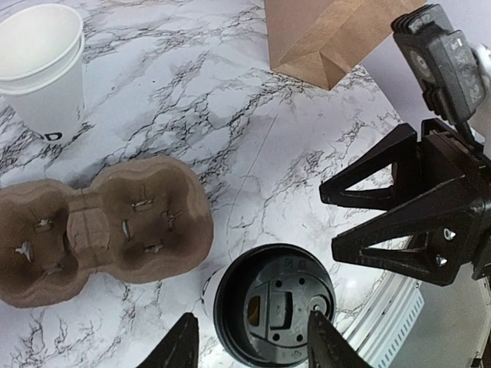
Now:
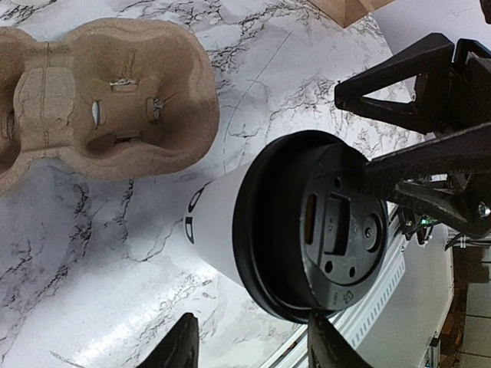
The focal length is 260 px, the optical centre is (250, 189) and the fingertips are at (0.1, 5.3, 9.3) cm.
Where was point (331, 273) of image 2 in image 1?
[279, 341]
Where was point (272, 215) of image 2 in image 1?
[233, 311]
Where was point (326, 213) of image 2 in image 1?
[270, 304]
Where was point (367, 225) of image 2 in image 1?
[313, 303]
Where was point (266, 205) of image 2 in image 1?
[230, 305]
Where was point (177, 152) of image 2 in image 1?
[186, 257]
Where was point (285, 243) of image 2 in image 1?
[240, 327]
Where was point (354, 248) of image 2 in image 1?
[299, 322]
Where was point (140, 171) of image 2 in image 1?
[161, 275]
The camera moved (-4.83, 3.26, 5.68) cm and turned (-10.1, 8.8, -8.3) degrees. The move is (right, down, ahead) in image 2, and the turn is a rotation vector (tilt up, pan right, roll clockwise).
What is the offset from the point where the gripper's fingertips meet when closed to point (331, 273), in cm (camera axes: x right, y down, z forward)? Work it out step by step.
Match in image 1: (279, 341)
Lens distortion: noticeable, but triangulation still works here
Corrected for the turn = (279, 341) rotated by (10.1, -8.8, 8.3) degrees = (221, 284)
Shift in x = 221 - 331 = -110 px
Pixels from centre = 221 - 250 = -29 px
Depth = (focal length * move right - pixels from centre * move ahead) / shift = (260 * (-4.83) - (-29) * 5.68) / (-110) = (-1255.8 - (-164.72)) / (-110) = -1091.08 / (-110) = 9.9 cm
Right of the camera ≈ 3.4 cm
Down from the camera ≈ 3.5 cm
From the fingertips = (right, down, depth) - fingertips = (3.4, 3.5, 9.9) - (0.1, 5.3, 9.3) = (3.3, -1.8, 0.6) cm
Between the fingers? maybe
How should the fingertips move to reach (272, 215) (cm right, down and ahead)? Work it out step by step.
Match in image 1: (233, 311)
Lens distortion: noticeable, but triangulation still works here
Corrected for the turn = (233, 311) rotated by (10.1, -8.8, 8.3) degrees = (181, 255)
Shift in x = 181 - 272 = -91 px
Pixels from centre = 181 - 250 = -69 px
Depth = (focal length * move right - pixels from centre * move ahead) / shift = (260 * (-4.83) - (-69) * 5.68) / (-91) = (-1255.8 - (-391.92)) / (-91) = -863.88 / (-91) = 9.5 cm
Right of the camera = (x - centre x) * depth / focal length = (272 - 250) * 9.5 / 260 = 0.8 cm
Down from the camera = (y - centre y) * depth / focal length = (215 - 189) * 9.5 / 260 = 0.9 cm
From the fingertips = (right, down, depth) - fingertips = (0.8, 0.9, 9.5) - (0.1, 5.3, 9.3) = (0.7, -4.4, 0.2) cm
Between the fingers? no
